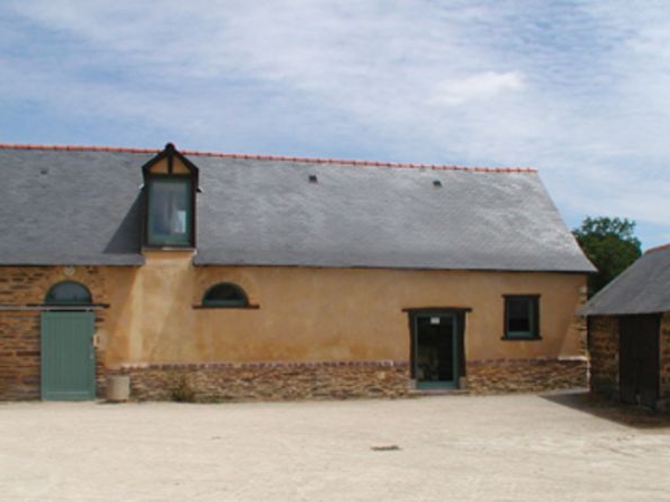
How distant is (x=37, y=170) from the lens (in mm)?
21820

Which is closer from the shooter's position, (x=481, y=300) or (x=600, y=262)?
(x=481, y=300)

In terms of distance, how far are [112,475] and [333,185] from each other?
45.8ft

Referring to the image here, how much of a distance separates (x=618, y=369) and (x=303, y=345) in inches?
266

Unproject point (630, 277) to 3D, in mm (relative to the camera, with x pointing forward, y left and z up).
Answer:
(19786, -6447, -573)

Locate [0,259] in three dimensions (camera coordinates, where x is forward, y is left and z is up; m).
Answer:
(19.11, 6.93, -0.17)

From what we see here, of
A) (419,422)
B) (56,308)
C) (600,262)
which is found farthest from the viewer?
(600,262)

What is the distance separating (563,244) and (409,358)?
5.07m

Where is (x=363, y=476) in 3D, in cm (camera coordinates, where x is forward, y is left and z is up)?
(1011, -32, -251)

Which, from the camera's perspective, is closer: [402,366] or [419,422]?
[419,422]

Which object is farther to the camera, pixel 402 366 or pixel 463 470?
pixel 402 366

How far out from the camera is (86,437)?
1337 cm

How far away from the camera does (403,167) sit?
24525 mm

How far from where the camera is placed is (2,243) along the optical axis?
19553 mm

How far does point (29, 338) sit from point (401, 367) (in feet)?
26.5

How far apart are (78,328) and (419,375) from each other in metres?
7.70

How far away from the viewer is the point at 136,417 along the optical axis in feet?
52.8

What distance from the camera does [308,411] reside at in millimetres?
17752

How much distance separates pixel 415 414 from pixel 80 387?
7.22 meters

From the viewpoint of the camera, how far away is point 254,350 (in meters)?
20.1

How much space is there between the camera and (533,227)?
23149 millimetres

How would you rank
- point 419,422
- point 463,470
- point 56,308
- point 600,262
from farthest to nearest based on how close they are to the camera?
point 600,262 → point 56,308 → point 419,422 → point 463,470

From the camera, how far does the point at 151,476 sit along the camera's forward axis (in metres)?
10.1
